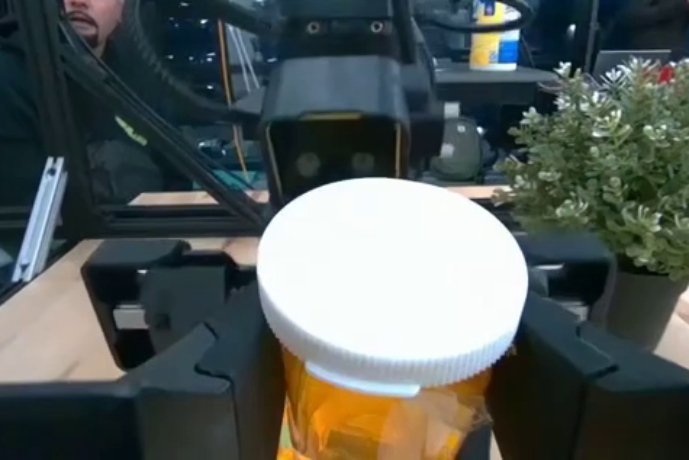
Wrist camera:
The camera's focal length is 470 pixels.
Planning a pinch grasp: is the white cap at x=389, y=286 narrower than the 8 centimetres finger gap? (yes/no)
yes
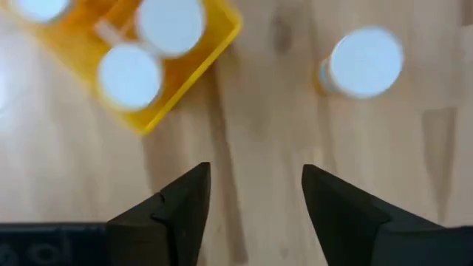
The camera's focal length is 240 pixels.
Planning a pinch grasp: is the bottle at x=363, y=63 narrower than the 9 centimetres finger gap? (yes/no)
yes
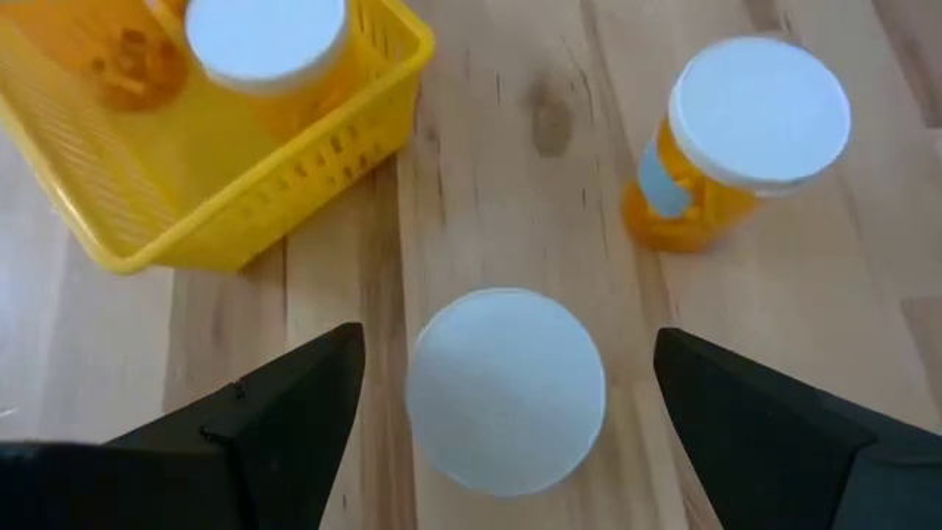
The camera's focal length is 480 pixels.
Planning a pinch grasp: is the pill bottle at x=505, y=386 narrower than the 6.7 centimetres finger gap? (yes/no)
yes
